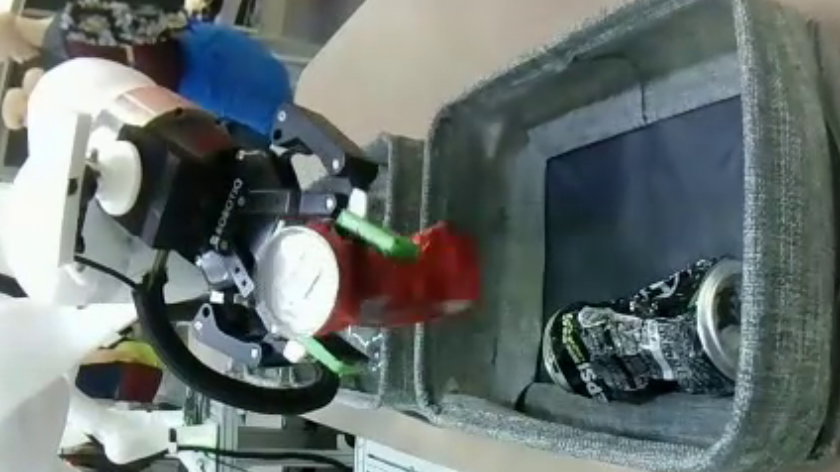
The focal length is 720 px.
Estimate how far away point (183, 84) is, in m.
2.118
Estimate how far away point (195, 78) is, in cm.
211.8
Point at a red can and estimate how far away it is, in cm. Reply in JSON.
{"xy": [325, 282], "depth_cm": 31.8}
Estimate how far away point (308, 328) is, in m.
0.328
